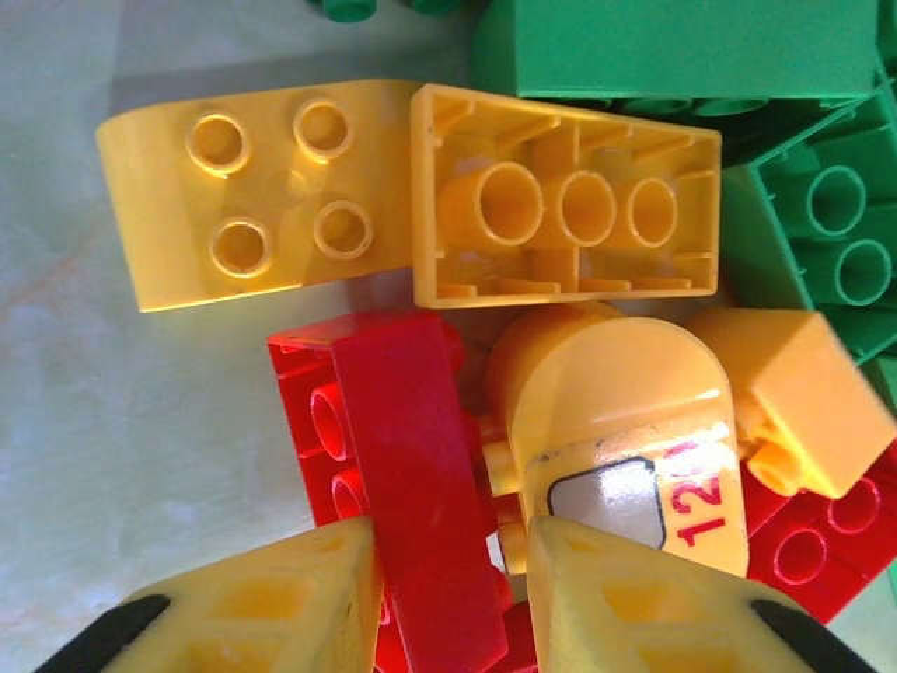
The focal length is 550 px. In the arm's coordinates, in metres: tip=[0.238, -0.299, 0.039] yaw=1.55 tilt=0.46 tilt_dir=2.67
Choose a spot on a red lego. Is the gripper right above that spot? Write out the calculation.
Red lego: pixel (366, 379)
Spot straight below the gripper: (454, 508)
Gap right in the picture ≈ -0.016 m
Gap up in the picture ≈ 0.025 m
Picture right, in the arm's axes = (cos(yaw), sin(yaw)) = (cos(1.55), sin(1.55)) = (0.021, 1.000)
Picture up, in the arm's axes = (-sin(yaw), cos(yaw)) = (-1.000, 0.021)
Move = gap right × picture right + gap up × picture up = -0.016 × (0.021, 1.000) + 0.025 × (-1.000, 0.021) = (-0.025, -0.015) m
Goal = tip + move = (0.238, -0.299) + (-0.025, -0.015) = (0.213, -0.314) m
Distance to move = √((-0.025)² + (-0.015)²) = 0.029 m
Lined up (within 0.02 m)? 0.029 ≥ 0.02, so no
